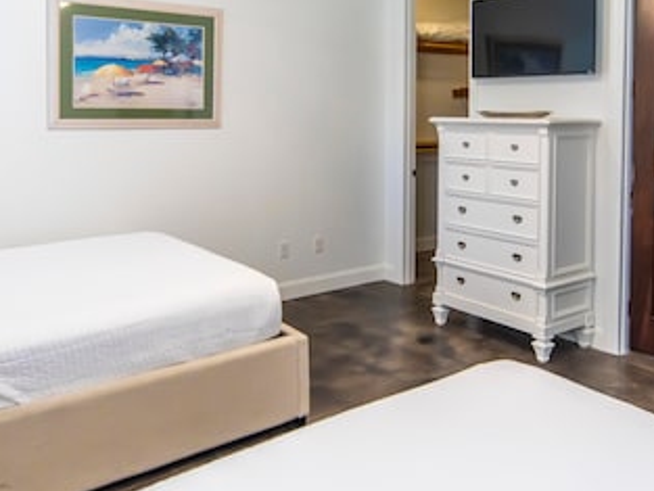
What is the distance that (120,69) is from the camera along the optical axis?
13.5ft

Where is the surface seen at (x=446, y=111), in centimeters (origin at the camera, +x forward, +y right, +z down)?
(653, 110, -124)

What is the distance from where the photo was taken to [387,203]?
17.8 ft

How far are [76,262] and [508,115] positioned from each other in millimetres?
2473

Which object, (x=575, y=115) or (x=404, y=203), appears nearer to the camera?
(x=575, y=115)

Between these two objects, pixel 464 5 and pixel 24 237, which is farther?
pixel 464 5

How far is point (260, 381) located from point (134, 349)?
0.54 m

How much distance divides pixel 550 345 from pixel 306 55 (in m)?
2.51

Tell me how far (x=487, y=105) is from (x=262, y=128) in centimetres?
148

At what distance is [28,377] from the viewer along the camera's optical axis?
230 centimetres

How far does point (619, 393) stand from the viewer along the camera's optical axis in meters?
3.37

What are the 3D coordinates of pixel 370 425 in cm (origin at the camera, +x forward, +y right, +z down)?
(167, 10, 41)

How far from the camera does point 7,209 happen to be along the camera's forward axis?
3.85 metres

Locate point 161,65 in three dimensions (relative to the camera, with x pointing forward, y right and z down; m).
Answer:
(4.24, -0.99, -1.08)

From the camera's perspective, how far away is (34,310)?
252 cm

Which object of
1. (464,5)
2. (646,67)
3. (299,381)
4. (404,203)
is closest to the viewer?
(299,381)

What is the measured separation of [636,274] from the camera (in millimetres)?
3847

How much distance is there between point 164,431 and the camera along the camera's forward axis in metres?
2.58

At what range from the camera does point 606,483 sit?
141 centimetres

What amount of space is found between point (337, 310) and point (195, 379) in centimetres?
219

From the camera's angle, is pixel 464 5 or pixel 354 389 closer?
pixel 354 389

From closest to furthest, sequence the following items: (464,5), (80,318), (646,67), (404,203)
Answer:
(80,318)
(646,67)
(404,203)
(464,5)

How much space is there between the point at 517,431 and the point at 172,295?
1.49 meters
